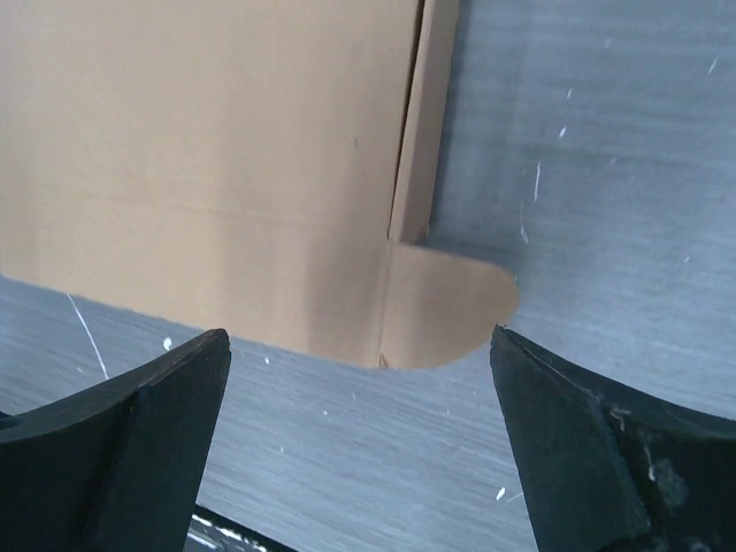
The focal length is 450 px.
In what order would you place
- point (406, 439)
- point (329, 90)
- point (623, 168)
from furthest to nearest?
point (406, 439) → point (623, 168) → point (329, 90)

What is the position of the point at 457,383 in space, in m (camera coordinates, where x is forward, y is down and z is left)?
(0.251, 0.057, -0.053)

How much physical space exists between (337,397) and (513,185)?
158mm

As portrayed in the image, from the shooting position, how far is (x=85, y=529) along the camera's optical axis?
0.245 feet

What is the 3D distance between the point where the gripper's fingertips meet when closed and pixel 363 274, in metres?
0.044

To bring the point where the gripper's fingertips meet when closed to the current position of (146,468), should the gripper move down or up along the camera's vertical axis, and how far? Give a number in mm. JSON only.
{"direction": "down", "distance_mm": 22}

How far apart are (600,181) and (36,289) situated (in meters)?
0.397

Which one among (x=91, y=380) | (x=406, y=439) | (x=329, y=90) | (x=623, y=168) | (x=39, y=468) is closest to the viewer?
(x=39, y=468)

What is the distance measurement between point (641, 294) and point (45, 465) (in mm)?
234

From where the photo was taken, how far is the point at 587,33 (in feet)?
0.672

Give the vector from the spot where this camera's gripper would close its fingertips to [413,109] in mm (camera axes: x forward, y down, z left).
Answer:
(25, -84, -22)

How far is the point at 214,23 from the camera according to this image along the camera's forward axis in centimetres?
19.7

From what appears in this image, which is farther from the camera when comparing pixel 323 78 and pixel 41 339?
pixel 41 339

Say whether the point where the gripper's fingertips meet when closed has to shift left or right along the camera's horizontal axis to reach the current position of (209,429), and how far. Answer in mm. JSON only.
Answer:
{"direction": "left", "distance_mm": 42}

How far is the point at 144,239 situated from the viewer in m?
0.228

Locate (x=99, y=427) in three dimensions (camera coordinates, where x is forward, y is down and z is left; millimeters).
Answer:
(78, 25, 46)

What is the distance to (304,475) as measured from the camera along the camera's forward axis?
294 millimetres

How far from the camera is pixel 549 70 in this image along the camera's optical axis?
0.212 metres

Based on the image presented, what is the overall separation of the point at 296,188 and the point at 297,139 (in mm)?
20

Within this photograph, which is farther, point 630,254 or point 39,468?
point 630,254

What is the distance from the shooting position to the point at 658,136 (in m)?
0.202

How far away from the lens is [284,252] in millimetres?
202

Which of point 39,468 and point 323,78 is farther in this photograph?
point 323,78

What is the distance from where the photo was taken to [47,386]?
1.192ft

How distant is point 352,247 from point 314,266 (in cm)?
2.0

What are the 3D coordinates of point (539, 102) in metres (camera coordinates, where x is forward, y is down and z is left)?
(0.216, -0.086, -0.086)

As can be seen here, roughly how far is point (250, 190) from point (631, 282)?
0.185 meters
